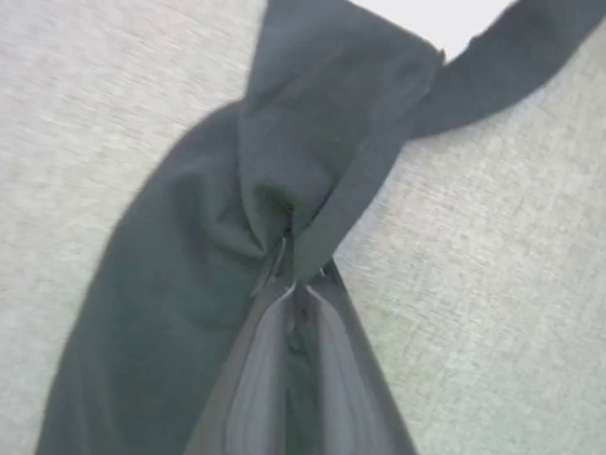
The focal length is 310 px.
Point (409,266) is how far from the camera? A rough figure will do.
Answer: Maybe 11 cm.
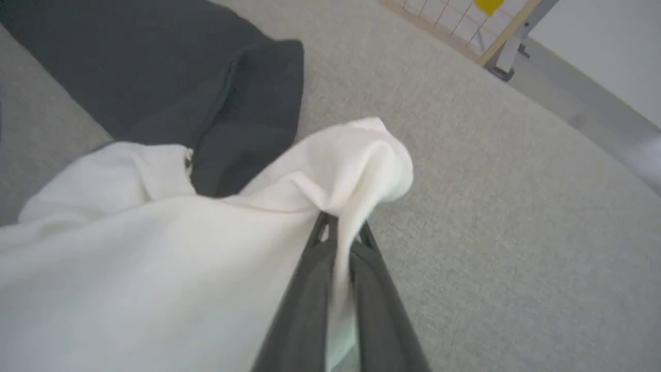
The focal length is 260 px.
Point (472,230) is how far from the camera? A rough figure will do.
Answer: Maybe 18 cm.
